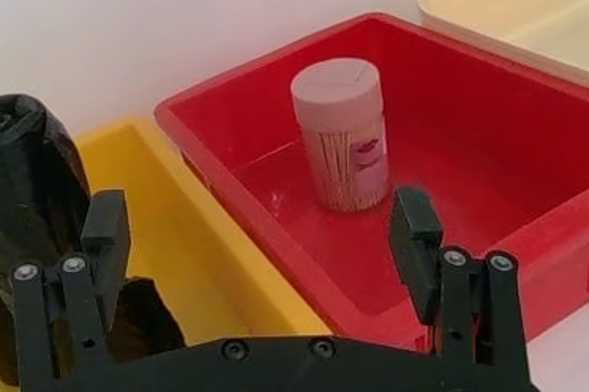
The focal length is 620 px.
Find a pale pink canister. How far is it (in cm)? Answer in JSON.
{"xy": [337, 94], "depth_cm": 34.6}
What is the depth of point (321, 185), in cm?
38.6
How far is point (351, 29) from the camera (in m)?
0.454
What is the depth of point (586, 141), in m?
0.327
